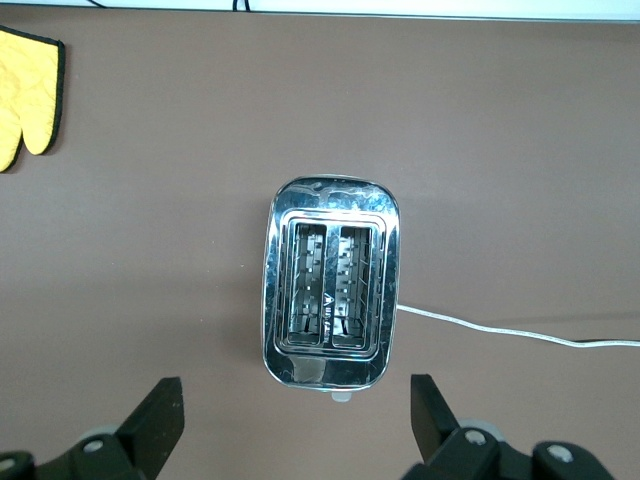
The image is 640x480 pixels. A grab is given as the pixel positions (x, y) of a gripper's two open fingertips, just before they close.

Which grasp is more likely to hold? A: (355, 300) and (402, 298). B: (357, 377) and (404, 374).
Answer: A

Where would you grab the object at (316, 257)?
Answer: [[351, 287], [405, 296]]

